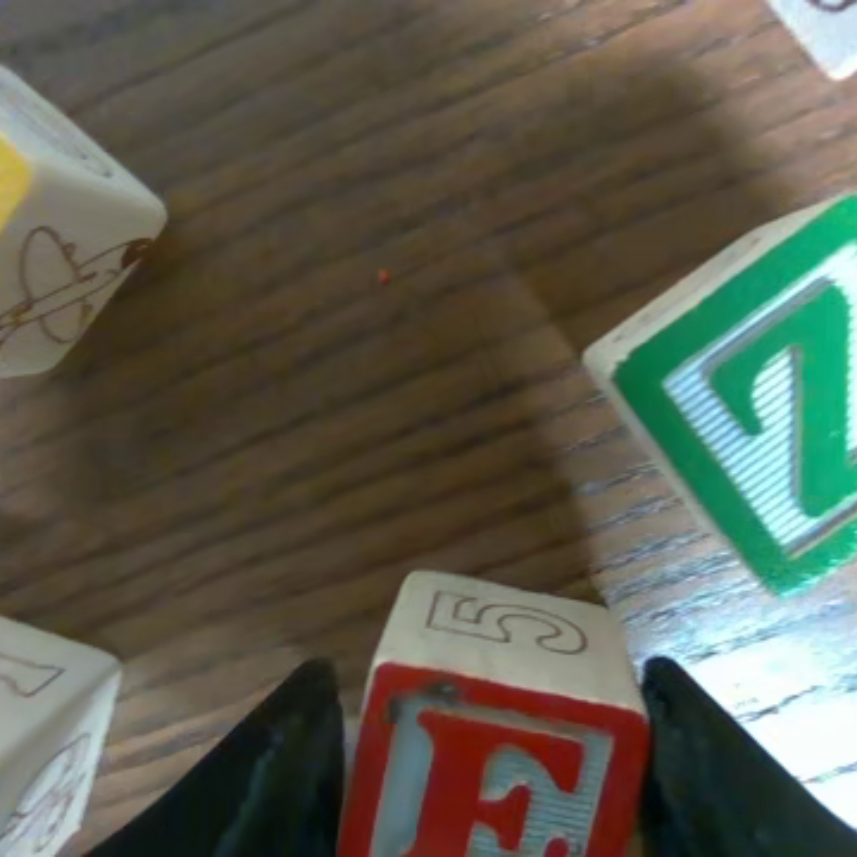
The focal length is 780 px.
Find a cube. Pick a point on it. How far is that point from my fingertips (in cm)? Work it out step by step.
Where the fingertips would meet: at (471, 703), depth ≈ 9.5 cm
Cube: at (503, 741), depth ≈ 7.8 cm
Ahead = object depth − fingertip depth = 7.8 − 9.5 = -1.7 cm
Right of the fingertips ≈ 0.3 cm
Down from the fingertips ≈ -0.2 cm
Straight-line distance = √(ahead² + right² + down²) = √((-1.7)² + 0.3² + (-0.2)²) = 1.7 cm
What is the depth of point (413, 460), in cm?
10.7
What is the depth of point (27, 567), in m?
0.11
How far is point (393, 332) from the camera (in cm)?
10.5
